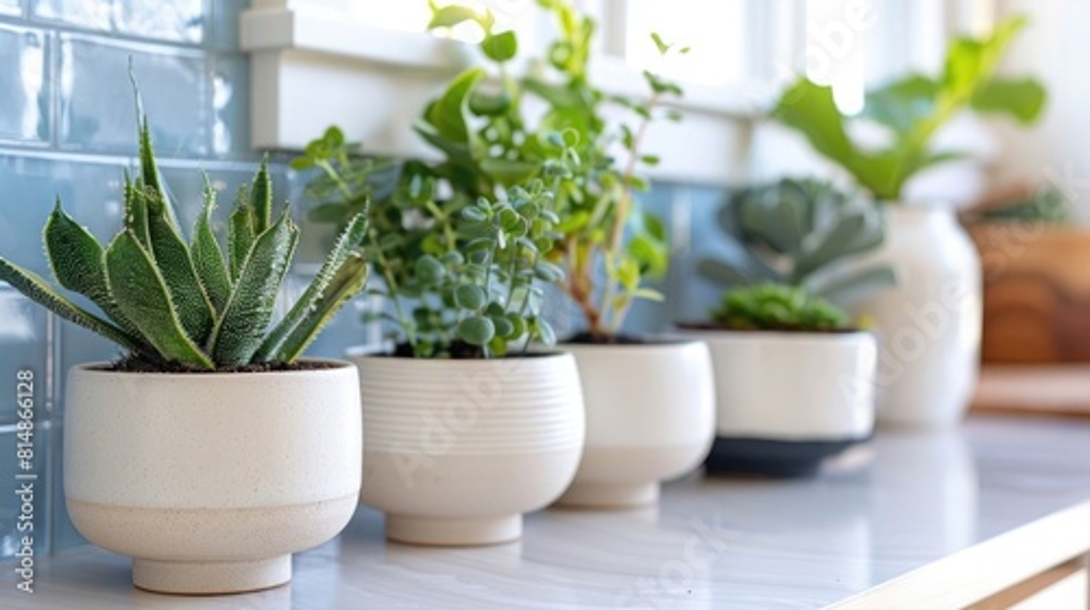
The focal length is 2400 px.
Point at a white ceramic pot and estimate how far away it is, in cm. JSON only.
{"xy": [212, 471], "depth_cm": 108.4}
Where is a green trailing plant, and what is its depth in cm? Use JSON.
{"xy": [447, 249], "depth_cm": 128.9}
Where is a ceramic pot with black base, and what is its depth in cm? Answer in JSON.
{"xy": [790, 399], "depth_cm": 150.1}
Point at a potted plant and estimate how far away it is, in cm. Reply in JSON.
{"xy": [458, 349], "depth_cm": 127.3}
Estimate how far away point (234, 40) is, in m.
1.30
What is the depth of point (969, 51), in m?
1.83
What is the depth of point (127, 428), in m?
1.09
